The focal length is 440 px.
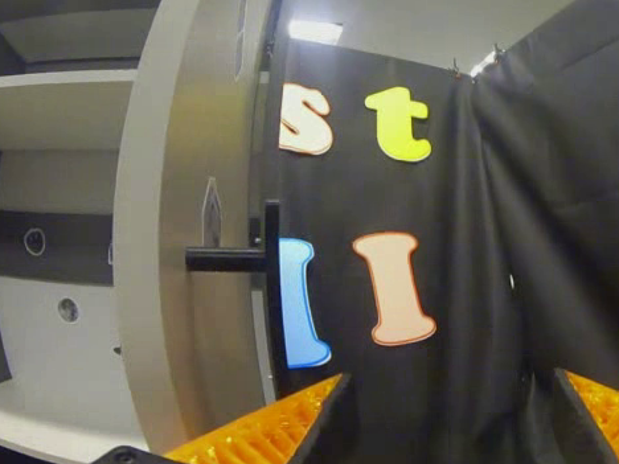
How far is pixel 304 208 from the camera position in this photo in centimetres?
90.7

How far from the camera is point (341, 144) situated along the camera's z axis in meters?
0.988

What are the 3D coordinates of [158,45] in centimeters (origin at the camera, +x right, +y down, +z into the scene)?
(-7.9, -9.3, 17.3)

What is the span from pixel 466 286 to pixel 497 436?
1.572 ft

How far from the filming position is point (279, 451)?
106mm

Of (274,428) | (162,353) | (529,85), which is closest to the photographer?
(274,428)

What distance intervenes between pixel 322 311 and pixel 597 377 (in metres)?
0.623

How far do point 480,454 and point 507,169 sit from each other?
878mm

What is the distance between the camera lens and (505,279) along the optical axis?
97.3cm

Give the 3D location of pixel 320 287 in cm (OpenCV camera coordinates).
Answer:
(2.0, 13.0, 87.5)

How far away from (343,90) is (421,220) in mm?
433

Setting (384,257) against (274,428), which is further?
(384,257)

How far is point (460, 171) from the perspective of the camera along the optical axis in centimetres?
106.8

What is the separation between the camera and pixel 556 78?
0.807 m

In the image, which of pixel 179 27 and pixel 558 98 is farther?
pixel 558 98

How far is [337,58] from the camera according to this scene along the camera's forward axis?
1072mm

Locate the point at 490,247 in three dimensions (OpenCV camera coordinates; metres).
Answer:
(0.456, 0.051, 0.999)

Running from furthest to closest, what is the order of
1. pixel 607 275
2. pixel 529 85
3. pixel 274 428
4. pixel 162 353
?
pixel 529 85
pixel 607 275
pixel 162 353
pixel 274 428

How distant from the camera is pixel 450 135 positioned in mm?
1106

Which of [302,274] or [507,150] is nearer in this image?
[302,274]

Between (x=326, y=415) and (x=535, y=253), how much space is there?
3.035 ft

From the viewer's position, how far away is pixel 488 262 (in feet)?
3.250

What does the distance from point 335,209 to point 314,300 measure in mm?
232
